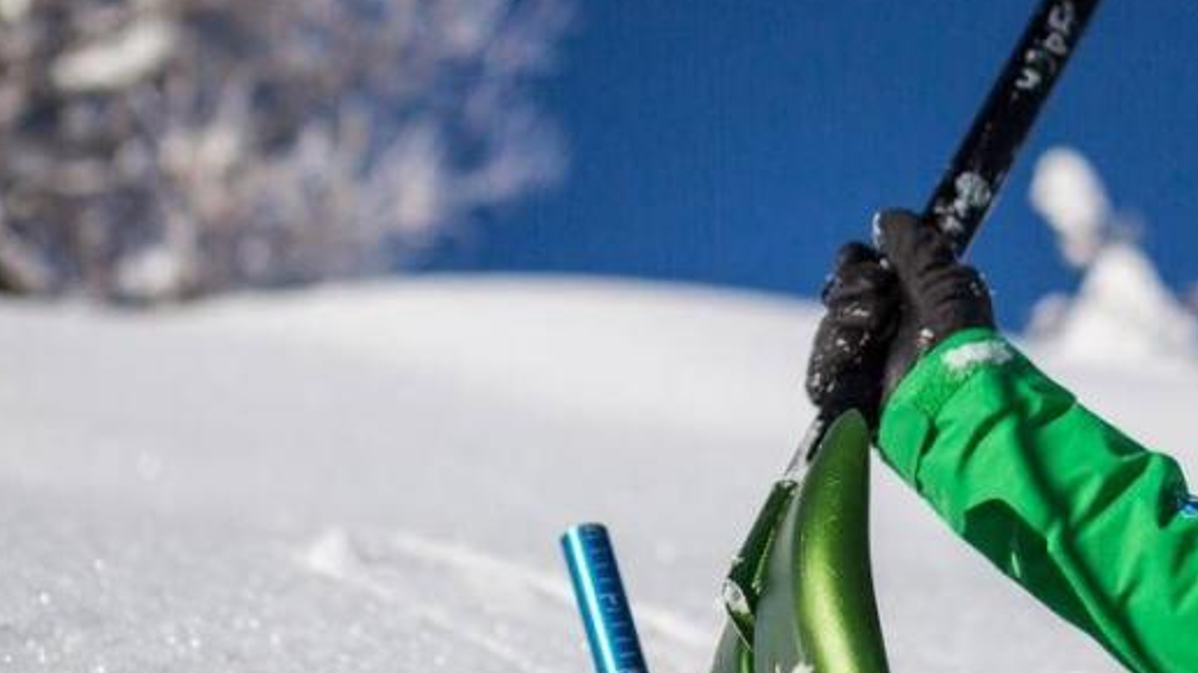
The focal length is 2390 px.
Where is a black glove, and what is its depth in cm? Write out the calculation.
Position in the image: (890, 314)
Opposite edges: (818, 407), (946, 240)
Size in pixels = sqrt((946 - 818)^2 + (407 - 240)^2) = 210 px
Physical size: about 11.5 cm
Distance from the camera = focal length * physical size / size in pixels = 2390 * 11.5 / 210 = 130.9 cm
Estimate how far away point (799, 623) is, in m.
1.23
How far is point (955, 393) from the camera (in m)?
1.24
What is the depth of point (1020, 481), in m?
1.20
